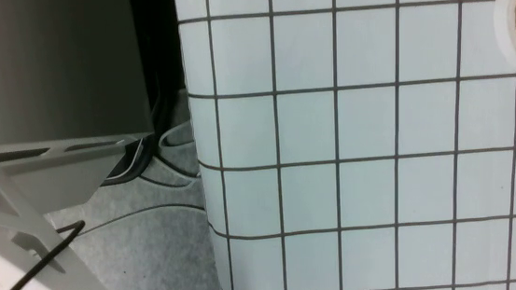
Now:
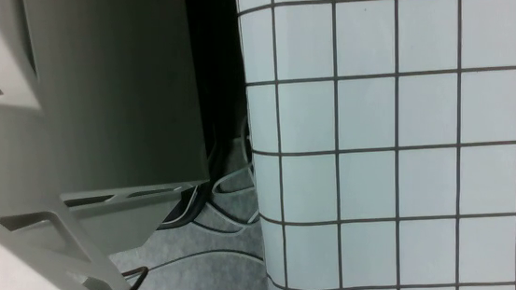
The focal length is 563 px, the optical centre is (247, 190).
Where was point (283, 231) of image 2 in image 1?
[222, 177]
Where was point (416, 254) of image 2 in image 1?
[356, 196]
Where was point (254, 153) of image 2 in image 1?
[190, 97]
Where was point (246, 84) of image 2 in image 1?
[179, 22]
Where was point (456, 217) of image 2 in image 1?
[395, 158]
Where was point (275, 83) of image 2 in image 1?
[208, 20]
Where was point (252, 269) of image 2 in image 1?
[203, 223]
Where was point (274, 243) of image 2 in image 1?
[214, 190]
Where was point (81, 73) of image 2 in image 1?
[4, 16]
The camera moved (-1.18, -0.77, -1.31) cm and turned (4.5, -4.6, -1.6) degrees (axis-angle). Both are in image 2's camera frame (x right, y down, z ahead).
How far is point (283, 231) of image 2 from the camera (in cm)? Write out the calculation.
Match in image 1: (222, 177)
Lens distortion: small
Corrected for the turn = (222, 177) rotated by (-4.5, 4.6, 1.6) degrees = (267, 221)
Shift in x = 267 - 283 = -16 px
Pixels from centre = 267 - 247 = 20 px
Depth = (focal length * move right - pixels from centre * move ahead) / shift = (563 * (-1.18) - 20 * (-1.31)) / (-16) = (-664.34 - (-26.2)) / (-16) = -638.14 / (-16) = 39.9 cm
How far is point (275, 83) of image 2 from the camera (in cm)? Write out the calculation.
Match in image 1: (208, 20)
Lens distortion: small
Corrected for the turn = (208, 20) rotated by (-4.5, 4.6, 1.6) degrees = (258, 67)
Shift in x = 258 - 275 = -17 px
Pixels from centre = 258 - 247 = 11 px
Depth = (focal length * move right - pixels from centre * move ahead) / shift = (563 * (-1.18) - 11 * (-1.31)) / (-17) = (-664.34 - (-14.41)) / (-17) = -649.93 / (-17) = 38.2 cm
